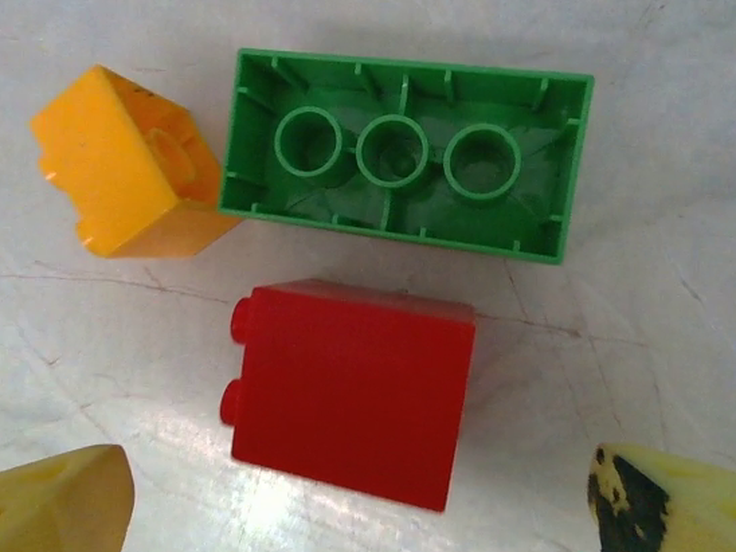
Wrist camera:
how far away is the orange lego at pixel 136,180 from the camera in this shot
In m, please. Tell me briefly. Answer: Maybe 0.094 meters.
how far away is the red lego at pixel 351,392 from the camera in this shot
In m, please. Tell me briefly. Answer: Maybe 0.088 meters.
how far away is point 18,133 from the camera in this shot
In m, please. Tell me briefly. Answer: Maybe 0.135 meters.
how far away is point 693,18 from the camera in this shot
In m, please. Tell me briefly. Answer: Maybe 0.104 meters.
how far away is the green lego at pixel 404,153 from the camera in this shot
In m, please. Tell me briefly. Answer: Maybe 0.111 meters.
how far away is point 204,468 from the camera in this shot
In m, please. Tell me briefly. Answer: Maybe 0.128 meters.
